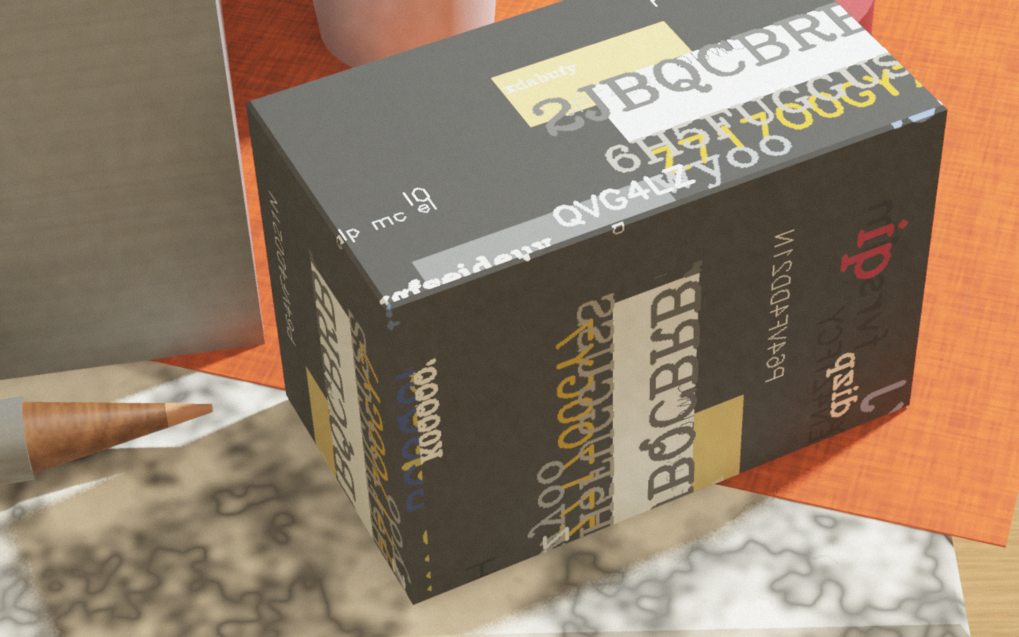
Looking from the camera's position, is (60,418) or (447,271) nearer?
(447,271)

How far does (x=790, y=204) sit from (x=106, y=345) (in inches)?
6.51

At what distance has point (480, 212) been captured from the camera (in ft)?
1.409

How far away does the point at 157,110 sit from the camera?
477 mm

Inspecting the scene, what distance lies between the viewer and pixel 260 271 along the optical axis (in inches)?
21.45

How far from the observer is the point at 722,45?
1.523 feet

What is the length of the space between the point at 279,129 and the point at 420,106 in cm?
2.8

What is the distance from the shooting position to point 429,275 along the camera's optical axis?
418 millimetres

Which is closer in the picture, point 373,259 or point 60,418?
point 373,259

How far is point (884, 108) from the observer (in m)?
0.448

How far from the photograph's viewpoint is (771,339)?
46.9cm

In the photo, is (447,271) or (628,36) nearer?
(447,271)

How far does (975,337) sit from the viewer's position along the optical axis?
522 millimetres

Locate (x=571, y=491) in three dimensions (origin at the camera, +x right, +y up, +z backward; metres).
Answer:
(0.013, -0.035, -0.470)

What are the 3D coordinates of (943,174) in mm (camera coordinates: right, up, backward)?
(106, 35, -563)

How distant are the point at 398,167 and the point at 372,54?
159 mm

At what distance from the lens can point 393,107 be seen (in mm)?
453

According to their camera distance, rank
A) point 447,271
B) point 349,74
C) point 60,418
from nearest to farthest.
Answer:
point 447,271
point 349,74
point 60,418

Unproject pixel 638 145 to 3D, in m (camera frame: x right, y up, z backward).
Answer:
(0.025, 0.033, -0.442)

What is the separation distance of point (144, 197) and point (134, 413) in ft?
0.152

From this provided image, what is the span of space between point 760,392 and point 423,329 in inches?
3.56

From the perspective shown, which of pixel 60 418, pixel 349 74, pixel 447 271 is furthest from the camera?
pixel 60 418

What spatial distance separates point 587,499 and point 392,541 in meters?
0.041
